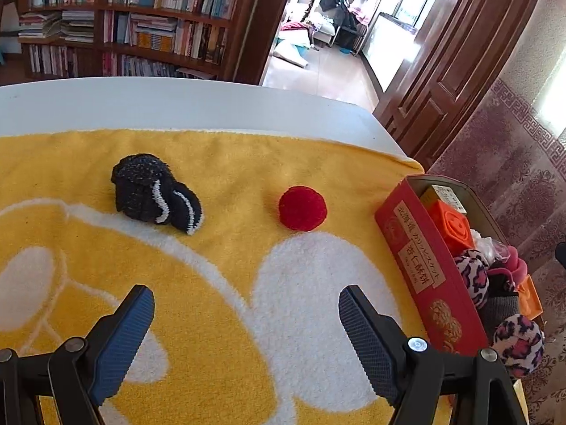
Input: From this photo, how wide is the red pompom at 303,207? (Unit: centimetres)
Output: Approximately 4.3 centimetres.
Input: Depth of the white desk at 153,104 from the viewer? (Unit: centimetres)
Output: About 33.1 centimetres.
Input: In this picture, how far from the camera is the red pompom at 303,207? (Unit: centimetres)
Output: Roughly 22.7 centimetres from the viewpoint.
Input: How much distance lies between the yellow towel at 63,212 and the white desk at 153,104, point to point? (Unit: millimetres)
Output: ~199 millimetres
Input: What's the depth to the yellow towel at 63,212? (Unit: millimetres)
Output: Its depth is about 196 millimetres.
